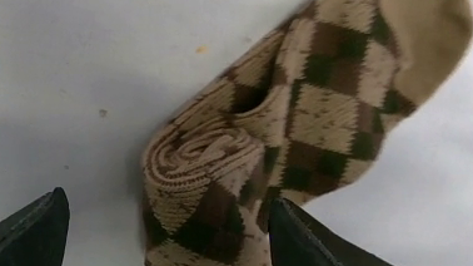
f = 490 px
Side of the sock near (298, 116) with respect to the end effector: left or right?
Right
